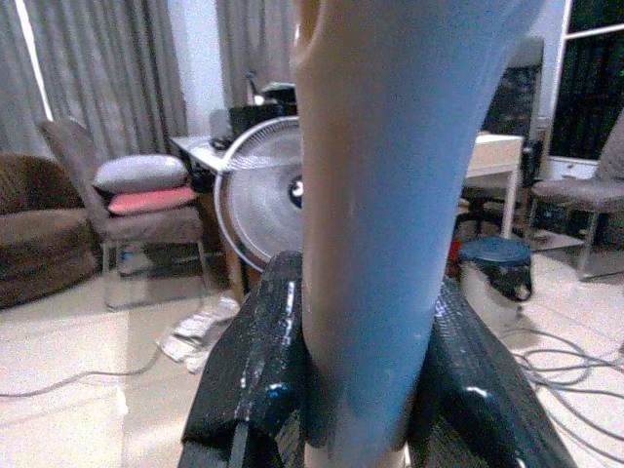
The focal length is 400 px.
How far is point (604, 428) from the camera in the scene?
972 mm

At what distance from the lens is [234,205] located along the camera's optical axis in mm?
949

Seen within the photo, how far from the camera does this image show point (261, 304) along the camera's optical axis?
68 mm

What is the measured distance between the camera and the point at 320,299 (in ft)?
0.185

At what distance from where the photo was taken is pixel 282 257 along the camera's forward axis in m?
0.079

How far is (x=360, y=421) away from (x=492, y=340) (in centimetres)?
2.5

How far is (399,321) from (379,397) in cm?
1.5

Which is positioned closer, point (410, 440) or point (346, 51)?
point (346, 51)

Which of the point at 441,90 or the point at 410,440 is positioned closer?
the point at 441,90

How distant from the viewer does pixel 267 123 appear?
1003 millimetres

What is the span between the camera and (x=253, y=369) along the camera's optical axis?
57mm

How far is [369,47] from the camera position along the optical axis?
1.69 inches

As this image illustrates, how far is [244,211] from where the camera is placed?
94.9 cm

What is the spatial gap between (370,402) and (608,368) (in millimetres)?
1437

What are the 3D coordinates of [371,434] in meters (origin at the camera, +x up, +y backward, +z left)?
(-0.033, -0.065, -0.010)

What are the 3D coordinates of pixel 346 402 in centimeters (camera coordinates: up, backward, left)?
(-2.6, -6.2, -0.5)

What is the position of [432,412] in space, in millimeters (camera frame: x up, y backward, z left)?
(-27, -60, -18)

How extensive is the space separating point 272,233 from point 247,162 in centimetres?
18.6

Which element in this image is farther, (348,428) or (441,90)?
(348,428)
